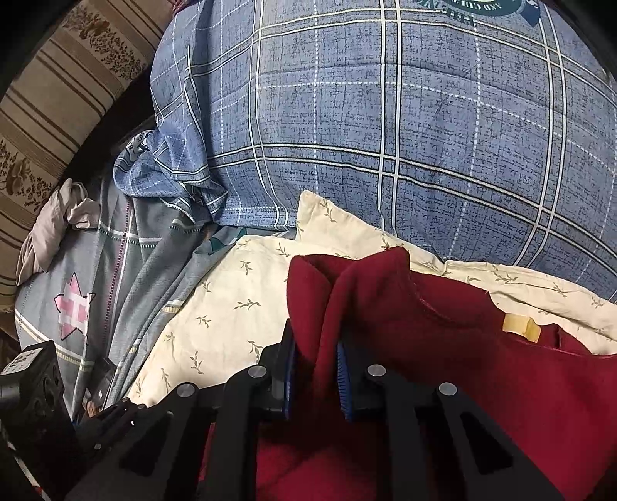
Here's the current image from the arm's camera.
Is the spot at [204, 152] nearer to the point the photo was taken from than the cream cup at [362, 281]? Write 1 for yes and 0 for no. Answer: Not found.
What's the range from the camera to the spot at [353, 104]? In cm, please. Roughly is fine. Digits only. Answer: 19
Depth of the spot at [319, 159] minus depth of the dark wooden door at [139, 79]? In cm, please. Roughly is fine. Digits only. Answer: No dark wooden door visible.
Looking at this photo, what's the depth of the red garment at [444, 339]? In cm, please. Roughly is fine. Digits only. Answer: 14
